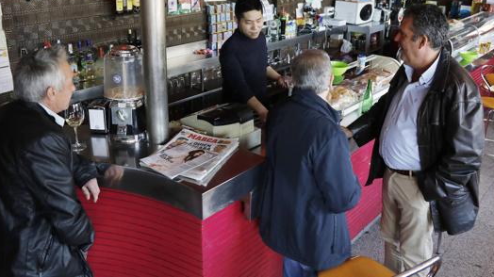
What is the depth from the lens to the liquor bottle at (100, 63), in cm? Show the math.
Opposite edges: (100, 45), (98, 77)
True span across the view ≈ 30.5 cm
Span in pixels = sqrt((100 - 98)^2 + (77 - 45)^2) = 32 px
Focal length ≈ 480 px
Distance = focal length * true span / span in pixels = 480 * 30.5 / 32 = 457.5 cm
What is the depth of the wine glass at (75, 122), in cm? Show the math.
Opposite edges: (71, 103), (82, 151)
True span across the view ≈ 25.9 cm
Span in pixels = sqrt((82 - 71)^2 + (151 - 103)^2) = 49 px
Distance = focal length * true span / span in pixels = 480 * 25.9 / 49 = 253.7 cm
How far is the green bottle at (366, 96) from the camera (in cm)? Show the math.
Opposite edges: (371, 80), (363, 113)
True span across the view ≈ 25.3 cm
Span in pixels = sqrt((371 - 363)^2 + (113 - 80)^2) = 34 px
Distance = focal length * true span / span in pixels = 480 * 25.3 / 34 = 357.2 cm
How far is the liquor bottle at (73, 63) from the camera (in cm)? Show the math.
Opposite edges: (69, 42), (77, 83)
True span across the view ≈ 38.1 cm
Span in pixels = sqrt((77 - 69)^2 + (83 - 42)^2) = 42 px
Distance = focal length * true span / span in pixels = 480 * 38.1 / 42 = 435.4 cm
